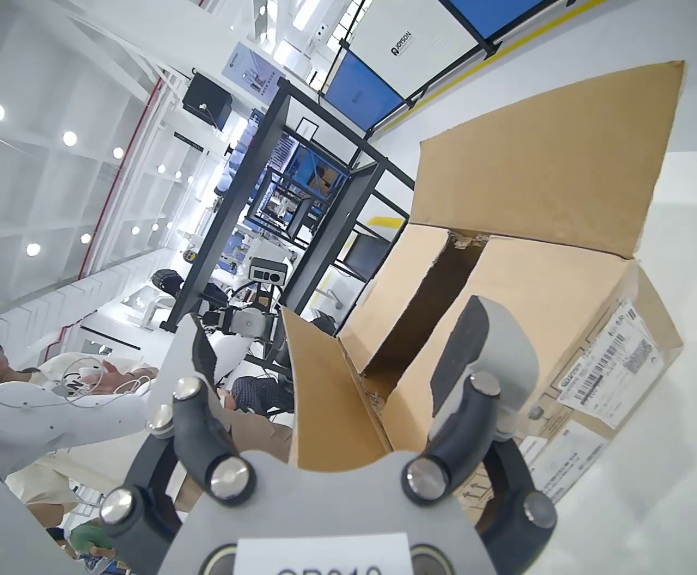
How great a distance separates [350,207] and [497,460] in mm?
834

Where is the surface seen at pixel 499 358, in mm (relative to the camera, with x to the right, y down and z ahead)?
(46, 22, 73)

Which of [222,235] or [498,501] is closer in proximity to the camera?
[498,501]

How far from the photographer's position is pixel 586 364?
17.1 cm

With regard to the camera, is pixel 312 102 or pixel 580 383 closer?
pixel 580 383

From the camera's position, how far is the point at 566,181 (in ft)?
0.634

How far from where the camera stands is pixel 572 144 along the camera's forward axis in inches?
7.44

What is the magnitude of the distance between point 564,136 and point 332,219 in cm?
86.8

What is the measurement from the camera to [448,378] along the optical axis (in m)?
0.083

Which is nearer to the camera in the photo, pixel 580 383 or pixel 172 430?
pixel 172 430

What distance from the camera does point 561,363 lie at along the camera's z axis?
0.171 meters

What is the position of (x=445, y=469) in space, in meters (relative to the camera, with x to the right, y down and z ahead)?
(0.024, 0.041, 0.056)

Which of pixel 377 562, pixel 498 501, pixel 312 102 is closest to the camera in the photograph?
pixel 377 562

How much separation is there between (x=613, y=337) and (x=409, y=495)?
0.207m

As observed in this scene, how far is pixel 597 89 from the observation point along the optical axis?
0.556 ft

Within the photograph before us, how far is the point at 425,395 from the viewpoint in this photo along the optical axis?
252 millimetres

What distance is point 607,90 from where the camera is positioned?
163mm

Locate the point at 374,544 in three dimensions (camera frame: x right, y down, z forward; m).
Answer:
(0.007, 0.052, 0.050)

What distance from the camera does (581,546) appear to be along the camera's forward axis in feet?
0.652

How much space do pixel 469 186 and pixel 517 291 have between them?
145mm

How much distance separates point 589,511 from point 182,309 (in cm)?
87.8

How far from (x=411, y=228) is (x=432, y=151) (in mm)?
116

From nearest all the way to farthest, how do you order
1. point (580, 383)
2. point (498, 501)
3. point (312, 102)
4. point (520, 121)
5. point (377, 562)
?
point (377, 562) → point (498, 501) → point (580, 383) → point (520, 121) → point (312, 102)
